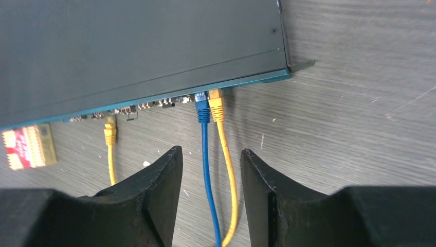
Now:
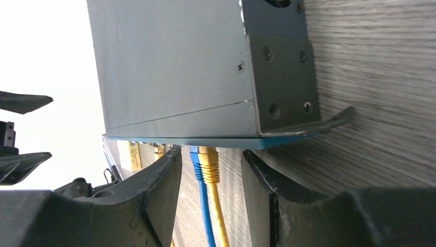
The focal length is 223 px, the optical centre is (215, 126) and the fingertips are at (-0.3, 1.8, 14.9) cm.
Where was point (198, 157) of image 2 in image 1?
[208, 102]
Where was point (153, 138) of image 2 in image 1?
[146, 97]
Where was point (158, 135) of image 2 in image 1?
[157, 92]
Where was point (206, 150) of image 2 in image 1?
[218, 95]
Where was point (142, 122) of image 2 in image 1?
[123, 86]
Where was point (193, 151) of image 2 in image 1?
[202, 99]
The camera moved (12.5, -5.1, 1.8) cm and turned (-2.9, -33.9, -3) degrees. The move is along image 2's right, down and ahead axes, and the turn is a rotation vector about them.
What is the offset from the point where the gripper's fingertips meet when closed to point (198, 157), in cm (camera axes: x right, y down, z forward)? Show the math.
Match in image 1: (208, 102)
Lens distortion: small
With the camera's turn undone = (208, 102) rotated by (2.9, 33.9, 3) degrees = (357, 88)
Parallax in x = 357 − 198 = 159 px
Pixels from centre = 357 − 215 = 142 px
Depth = (focal length × move right − pixels from centre × move ahead) / parallax = (223 × 12.5 − 142 × 1.8) / 159 = (2787.5 − 255.6) / 159 = 2531.9 / 159 = 15.9 cm
Right of the camera = (x − centre x) × depth / focal length = (198 − 215) × 15.9 / 223 = -1.2 cm
Down from the camera = (y − centre y) × depth / focal length = (157 − 126) × 15.9 / 223 = 2.2 cm
From the fingertips = (right, down, depth) − fingertips = (-1.2, 2.2, 15.9) − (-0.3, 1.8, 14.9) = (-0.9, 0.4, 1.0) cm
Between the fingers? yes
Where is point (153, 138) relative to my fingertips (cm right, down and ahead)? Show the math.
Match in image 1: (146, 97)
Lens distortion: small
With the camera's turn undone = (146, 97) rotated by (2.9, 33.9, 3) degrees = (284, 85)
Parallax in x = 284 − 153 = 131 px
Pixels from centre = 284 − 215 = 69 px
Depth = (focal length × move right − pixels from centre × move ahead) / parallax = (223 × 12.5 − 69 × 1.8) / 131 = (2787.5 − 124.2) / 131 = 2663.3 / 131 = 20.3 cm
Right of the camera = (x − centre x) × depth / focal length = (153 − 215) × 20.3 / 223 = -5.6 cm
Down from the camera = (y − centre y) × depth / focal length = (138 − 126) × 20.3 / 223 = 1.1 cm
From the fingertips = (right, down, depth) − fingertips = (-5.6, 1.1, 20.3) − (-0.3, 1.8, 14.9) = (-5.3, -0.7, 5.4) cm
Between the fingers? no
